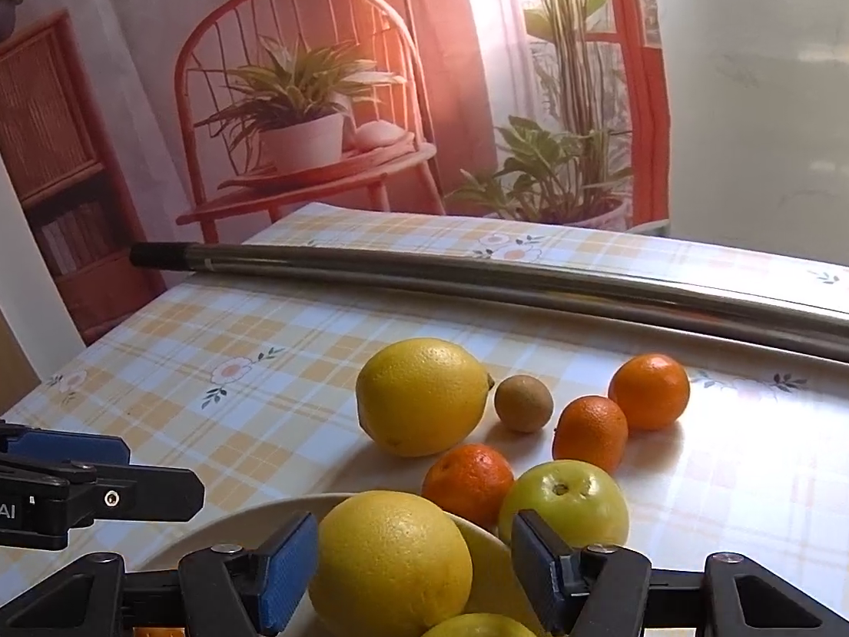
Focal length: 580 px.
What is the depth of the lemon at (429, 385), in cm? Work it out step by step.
Physical size ≈ 5.9 cm
Opposite edges: (374, 441), (465, 350)
Apparent size = √((465 − 374)² + (441 − 350)²) = 129 px
Depth = focal length × physical size / apparent size = 580 × 5.9 / 129 = 26.5 cm
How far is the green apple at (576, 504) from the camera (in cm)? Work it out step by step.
Physical size ≈ 4.4 cm
Opposite edges: (502, 504), (626, 504)
Apparent size = 626 − 502 = 124 px
Depth = focal length × physical size / apparent size = 580 × 4.4 / 124 = 20.6 cm
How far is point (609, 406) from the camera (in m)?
0.231
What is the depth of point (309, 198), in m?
0.947
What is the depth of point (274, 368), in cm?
37.4
